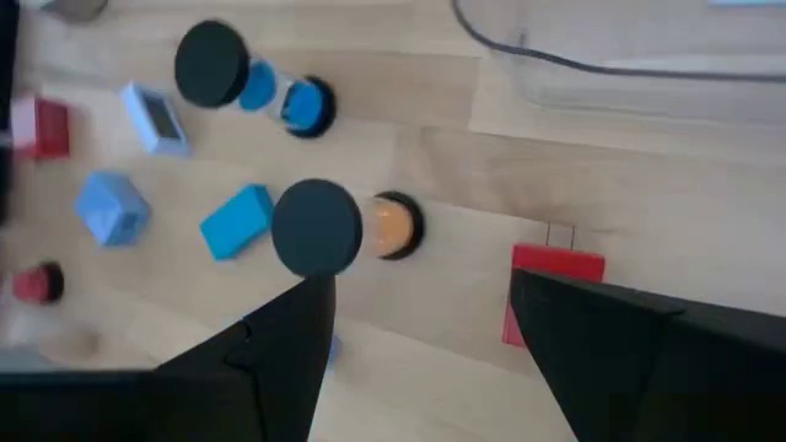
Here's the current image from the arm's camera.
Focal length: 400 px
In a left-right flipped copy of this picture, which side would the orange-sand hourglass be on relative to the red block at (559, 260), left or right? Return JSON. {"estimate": "right"}
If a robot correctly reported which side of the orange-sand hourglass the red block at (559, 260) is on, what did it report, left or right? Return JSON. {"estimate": "right"}
